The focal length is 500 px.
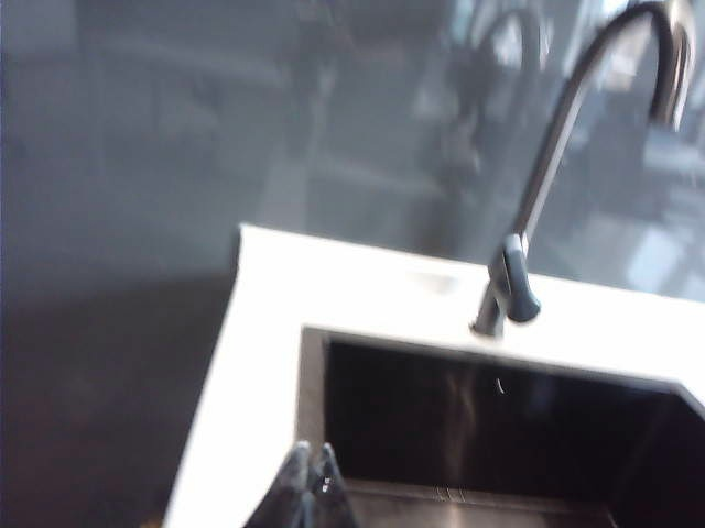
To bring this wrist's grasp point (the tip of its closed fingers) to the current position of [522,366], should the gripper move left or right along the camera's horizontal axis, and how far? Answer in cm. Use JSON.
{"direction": "right", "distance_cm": 20.1}

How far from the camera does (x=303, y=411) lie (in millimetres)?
453

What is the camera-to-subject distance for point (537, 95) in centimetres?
62.2

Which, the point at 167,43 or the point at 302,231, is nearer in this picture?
the point at 167,43

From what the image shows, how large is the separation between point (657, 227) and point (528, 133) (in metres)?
0.245

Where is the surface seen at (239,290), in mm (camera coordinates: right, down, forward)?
(-152, 32, 622)

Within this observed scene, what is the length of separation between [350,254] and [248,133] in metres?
0.205

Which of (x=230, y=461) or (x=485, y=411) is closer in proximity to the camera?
(x=230, y=461)

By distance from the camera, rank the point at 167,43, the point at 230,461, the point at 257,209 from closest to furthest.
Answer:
1. the point at 230,461
2. the point at 167,43
3. the point at 257,209

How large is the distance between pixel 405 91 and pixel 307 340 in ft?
1.059

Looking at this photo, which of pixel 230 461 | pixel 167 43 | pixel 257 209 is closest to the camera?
pixel 230 461

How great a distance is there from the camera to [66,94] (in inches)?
22.96

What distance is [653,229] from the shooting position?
0.713 metres

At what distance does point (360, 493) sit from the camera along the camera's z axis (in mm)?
648

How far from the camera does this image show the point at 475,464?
64.9cm

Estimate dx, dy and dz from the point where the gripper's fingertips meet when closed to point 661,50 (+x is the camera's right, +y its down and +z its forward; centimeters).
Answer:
(24.2, -20.6, 29.5)

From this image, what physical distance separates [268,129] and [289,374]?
0.307 metres

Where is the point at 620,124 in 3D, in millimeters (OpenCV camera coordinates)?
(333, -181, 646)

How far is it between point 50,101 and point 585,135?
0.656 meters

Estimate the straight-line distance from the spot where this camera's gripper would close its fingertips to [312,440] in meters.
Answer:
0.349

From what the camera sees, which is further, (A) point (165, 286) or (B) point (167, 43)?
(A) point (165, 286)

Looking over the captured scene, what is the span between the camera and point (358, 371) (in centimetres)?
58.3

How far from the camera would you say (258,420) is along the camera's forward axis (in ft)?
1.427

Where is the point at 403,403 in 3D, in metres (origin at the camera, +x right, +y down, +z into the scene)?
(0.051, 0.167, 0.605)

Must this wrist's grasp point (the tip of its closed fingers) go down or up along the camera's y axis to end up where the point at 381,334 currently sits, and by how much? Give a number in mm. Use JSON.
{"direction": "down", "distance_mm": 45}

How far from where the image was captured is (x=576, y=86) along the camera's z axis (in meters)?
0.526

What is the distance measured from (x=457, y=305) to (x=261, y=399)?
34.5 centimetres
